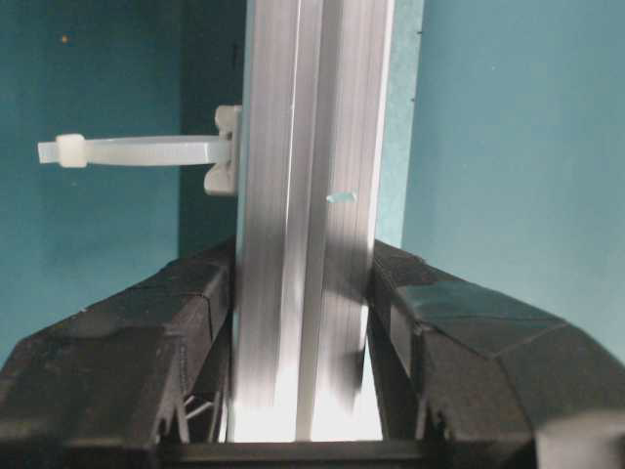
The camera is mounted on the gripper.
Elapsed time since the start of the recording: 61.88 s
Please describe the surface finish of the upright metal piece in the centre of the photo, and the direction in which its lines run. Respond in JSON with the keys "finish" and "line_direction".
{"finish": "brushed metallic", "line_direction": "lengthwise"}
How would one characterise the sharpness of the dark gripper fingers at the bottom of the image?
Somewhat soft and blurred.
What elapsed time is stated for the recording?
61.88 s
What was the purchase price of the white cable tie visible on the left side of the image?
Cannot be determined from the photo.
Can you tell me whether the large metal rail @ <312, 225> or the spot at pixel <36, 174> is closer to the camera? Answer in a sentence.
I'd say the large metal rail @ <312, 225>.
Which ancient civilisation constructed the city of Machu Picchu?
The Inca civilisation.
